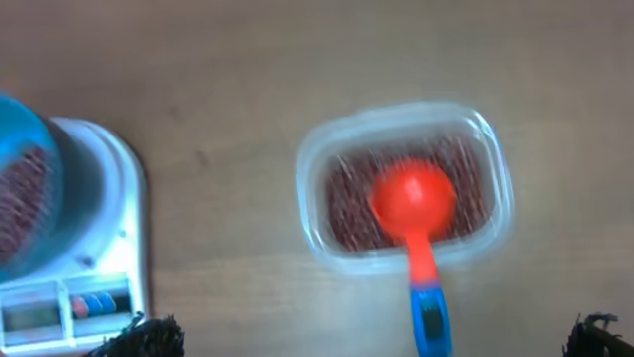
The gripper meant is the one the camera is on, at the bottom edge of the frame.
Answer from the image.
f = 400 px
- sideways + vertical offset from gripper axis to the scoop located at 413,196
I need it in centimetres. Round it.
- Right by 3 centimetres; down by 6 centimetres.
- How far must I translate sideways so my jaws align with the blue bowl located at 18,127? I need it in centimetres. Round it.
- Left by 34 centimetres.
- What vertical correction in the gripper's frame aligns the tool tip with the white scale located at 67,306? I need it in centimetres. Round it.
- Down by 18 centimetres.
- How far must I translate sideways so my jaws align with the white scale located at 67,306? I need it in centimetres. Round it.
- Left by 30 centimetres.
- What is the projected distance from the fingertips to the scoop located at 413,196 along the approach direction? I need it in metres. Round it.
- 0.21 metres.
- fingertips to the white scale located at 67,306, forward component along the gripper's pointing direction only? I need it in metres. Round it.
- 0.22 metres.
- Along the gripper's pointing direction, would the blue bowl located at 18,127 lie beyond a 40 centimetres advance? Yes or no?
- No.
